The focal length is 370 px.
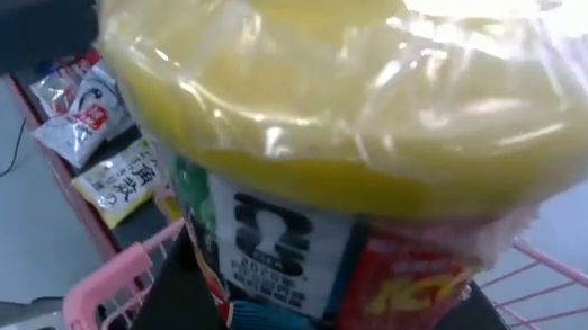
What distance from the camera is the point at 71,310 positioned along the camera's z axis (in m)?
0.281

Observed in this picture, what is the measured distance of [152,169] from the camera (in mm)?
618

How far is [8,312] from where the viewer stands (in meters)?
0.722

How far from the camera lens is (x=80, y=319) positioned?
11.03 inches
